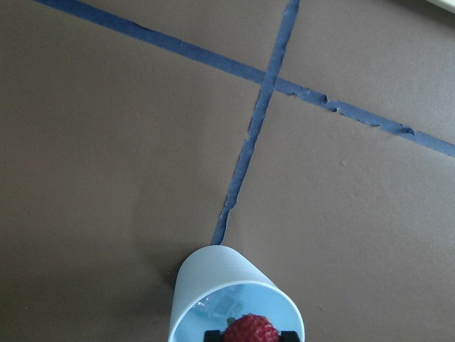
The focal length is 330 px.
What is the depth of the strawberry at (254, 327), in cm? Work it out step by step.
Physical span ≈ 2.1 cm
Edge pixels: (227, 327), (274, 327)
Span in pixels = 274 − 227 = 47 px
Depth = focal length × physical span / span in pixels = 330 × 2.1 / 47 = 14.7 cm
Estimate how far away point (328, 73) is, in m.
0.254
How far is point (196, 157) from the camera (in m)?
0.244
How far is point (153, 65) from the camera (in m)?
0.229
